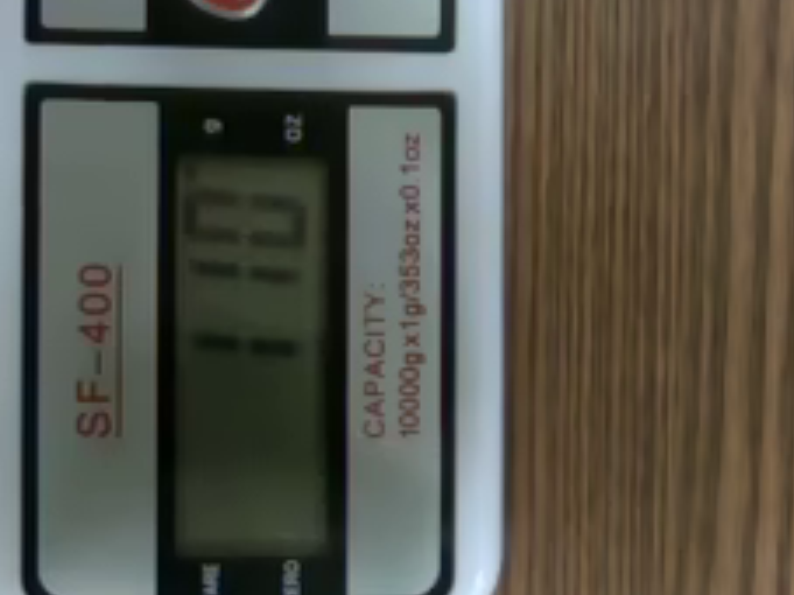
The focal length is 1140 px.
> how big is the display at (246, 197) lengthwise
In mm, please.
Somewhere around 51mm.
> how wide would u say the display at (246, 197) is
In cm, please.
I'd estimate 1.9cm.
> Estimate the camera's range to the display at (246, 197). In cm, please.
About 14.7cm from the camera.
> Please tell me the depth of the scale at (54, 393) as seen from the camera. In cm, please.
Roughly 14.6cm.
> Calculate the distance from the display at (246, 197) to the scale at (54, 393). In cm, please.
It's about 3.5cm.
